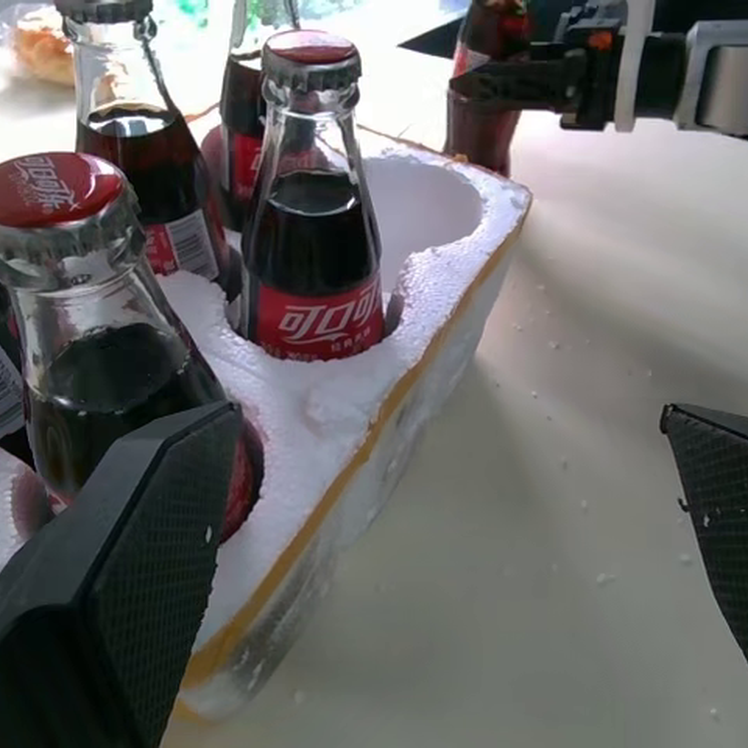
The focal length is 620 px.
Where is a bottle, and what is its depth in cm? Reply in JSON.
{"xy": [312, 304], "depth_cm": 20.1}
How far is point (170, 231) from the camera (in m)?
0.225
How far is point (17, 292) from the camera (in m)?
0.117
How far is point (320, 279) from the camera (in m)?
0.197
